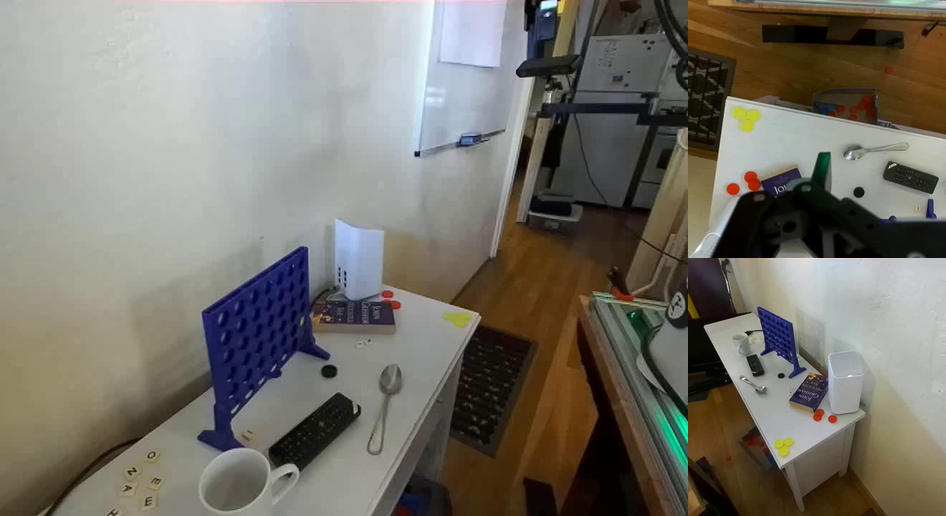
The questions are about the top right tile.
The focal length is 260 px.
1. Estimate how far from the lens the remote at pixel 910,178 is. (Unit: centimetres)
Roughly 75.4 centimetres.
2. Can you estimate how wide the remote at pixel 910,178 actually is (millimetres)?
Roughly 54 millimetres.
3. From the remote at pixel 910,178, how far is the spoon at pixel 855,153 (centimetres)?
Roughly 17.9 centimetres.
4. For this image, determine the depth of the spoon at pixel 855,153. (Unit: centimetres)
Roughly 71.8 centimetres.
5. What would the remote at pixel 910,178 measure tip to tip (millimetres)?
Roughly 156 millimetres.
